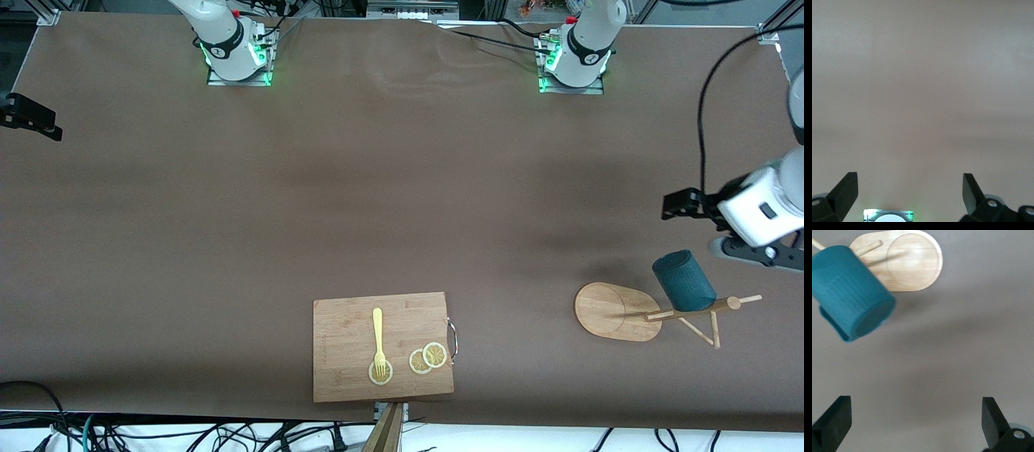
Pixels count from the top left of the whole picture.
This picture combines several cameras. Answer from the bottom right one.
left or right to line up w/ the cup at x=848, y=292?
left
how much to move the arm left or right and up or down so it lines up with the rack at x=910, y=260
1.5 inches to the left; 6.3 inches up
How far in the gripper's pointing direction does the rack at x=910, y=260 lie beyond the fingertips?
13.9 inches
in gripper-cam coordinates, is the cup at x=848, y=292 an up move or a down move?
up
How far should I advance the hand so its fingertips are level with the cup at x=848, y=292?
3.9 inches
